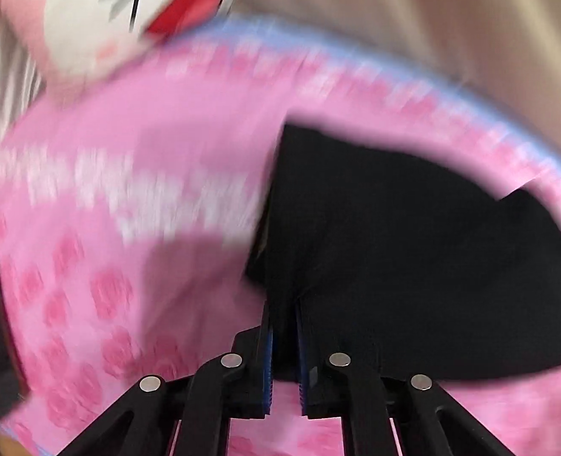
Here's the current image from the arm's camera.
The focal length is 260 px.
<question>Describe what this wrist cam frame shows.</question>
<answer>A black two-jaw gripper is at a piece of dark cloth lying on a pink floral-patterned sheet, with part of a white and pink item with a red patch at the top left.</answer>
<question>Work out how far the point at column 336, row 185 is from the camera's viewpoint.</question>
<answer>18.8 centimeters</answer>
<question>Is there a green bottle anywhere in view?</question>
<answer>No, there's no green bottle in view.</answer>
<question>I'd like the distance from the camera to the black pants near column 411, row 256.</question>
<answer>17.4 centimeters</answer>
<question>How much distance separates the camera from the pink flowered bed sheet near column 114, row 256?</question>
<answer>17.0 centimeters</answer>
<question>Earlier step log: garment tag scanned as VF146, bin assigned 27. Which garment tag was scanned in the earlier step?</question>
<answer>VF146</answer>
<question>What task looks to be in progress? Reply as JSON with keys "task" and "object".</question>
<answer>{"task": "handling or folding cloth", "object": "black fabric item"}</answer>
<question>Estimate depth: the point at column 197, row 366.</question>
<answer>14.3 centimeters</answer>
